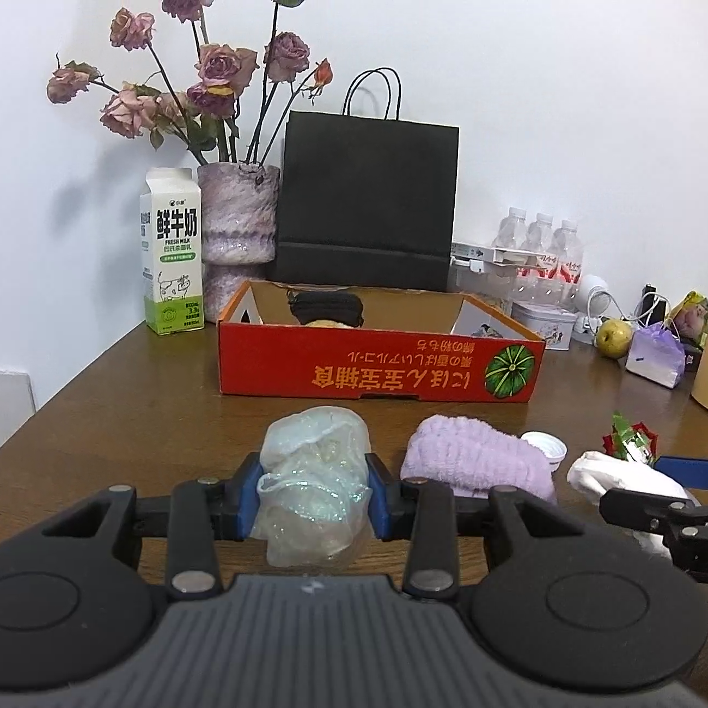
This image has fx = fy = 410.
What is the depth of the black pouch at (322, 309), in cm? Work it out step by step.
True span ≈ 7.1 cm
Opposite edges: (290, 309), (362, 309)
Span in the image = 362 - 290 = 72 px
Distance from the camera = focal length · true span / span in the image = 410 · 7.1 / 72 = 40.4 cm
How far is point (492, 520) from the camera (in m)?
0.09
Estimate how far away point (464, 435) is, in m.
0.24
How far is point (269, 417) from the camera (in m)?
0.34
